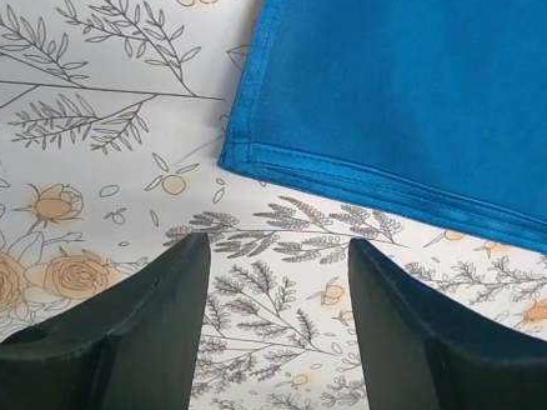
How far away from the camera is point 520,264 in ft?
0.832

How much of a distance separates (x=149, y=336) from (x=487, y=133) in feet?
0.555

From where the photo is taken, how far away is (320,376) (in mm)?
285

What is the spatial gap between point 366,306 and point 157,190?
0.111 meters

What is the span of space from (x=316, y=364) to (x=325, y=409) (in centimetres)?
4.6

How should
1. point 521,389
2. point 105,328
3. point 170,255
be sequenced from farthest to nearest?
point 170,255 > point 105,328 > point 521,389

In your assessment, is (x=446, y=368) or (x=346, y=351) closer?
(x=446, y=368)

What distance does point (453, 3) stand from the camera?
0.556ft

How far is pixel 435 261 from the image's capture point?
24.4 cm

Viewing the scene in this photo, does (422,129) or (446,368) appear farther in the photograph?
(422,129)

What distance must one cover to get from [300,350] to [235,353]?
3.5cm

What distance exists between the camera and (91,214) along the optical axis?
0.201m

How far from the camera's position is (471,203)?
0.220 m

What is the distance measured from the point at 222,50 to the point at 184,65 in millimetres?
15

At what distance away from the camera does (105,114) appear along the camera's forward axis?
0.581 ft

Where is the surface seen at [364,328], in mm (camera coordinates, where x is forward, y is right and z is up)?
(119, 22, -30)

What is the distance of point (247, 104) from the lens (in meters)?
0.172

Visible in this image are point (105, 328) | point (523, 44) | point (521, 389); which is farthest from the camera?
point (523, 44)

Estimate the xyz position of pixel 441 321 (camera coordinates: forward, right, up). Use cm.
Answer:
(8.2, 2.8, -1.9)

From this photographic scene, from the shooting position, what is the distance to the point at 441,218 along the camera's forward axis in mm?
221

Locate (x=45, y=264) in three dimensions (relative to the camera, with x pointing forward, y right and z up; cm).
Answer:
(21.2, -9.8, -2.5)

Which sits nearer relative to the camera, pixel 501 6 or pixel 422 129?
pixel 501 6
